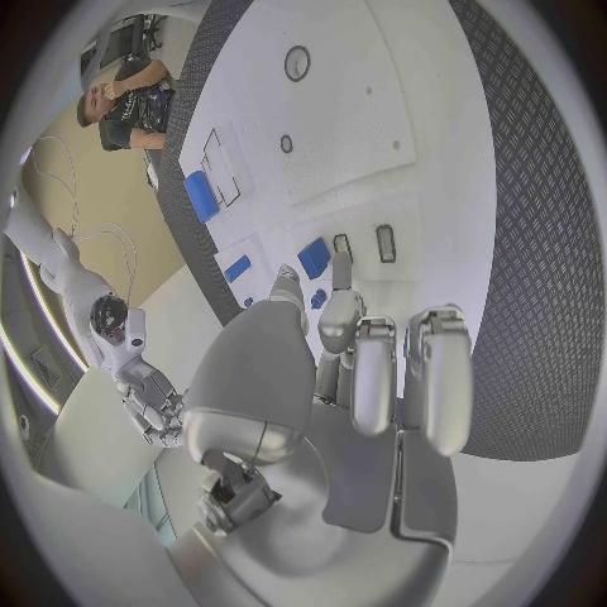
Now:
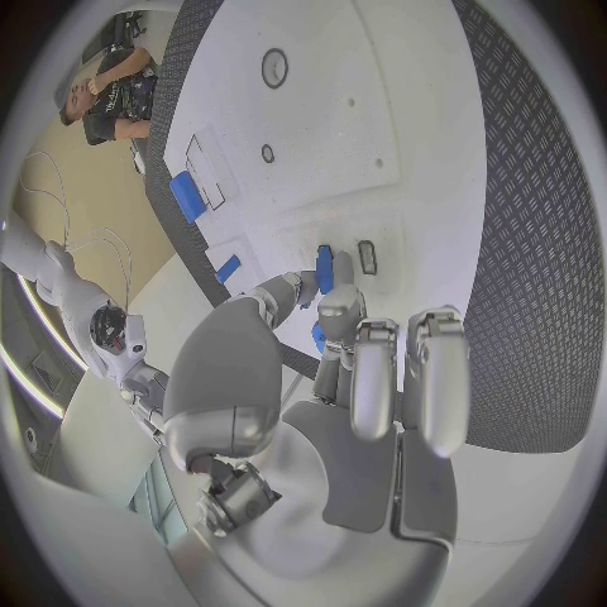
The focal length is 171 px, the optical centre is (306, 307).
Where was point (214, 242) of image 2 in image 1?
[224, 243]
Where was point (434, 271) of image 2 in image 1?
[452, 255]
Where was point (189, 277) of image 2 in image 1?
[196, 289]
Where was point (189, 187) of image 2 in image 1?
[203, 186]
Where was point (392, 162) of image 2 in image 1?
[408, 144]
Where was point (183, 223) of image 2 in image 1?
[195, 223]
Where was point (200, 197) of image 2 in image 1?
[214, 197]
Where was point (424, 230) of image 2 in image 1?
[441, 212]
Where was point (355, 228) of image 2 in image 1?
[373, 213]
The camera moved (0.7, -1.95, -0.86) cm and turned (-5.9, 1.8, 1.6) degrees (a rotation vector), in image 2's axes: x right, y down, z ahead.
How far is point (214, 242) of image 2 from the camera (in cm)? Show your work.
Match in image 1: (224, 243)
Lens distortion: too large to triangulate
Depth ≈ 25.8 cm
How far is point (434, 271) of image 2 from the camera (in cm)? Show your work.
Match in image 1: (452, 255)
Lens distortion: too large to triangulate
Depth ≈ 9.4 cm
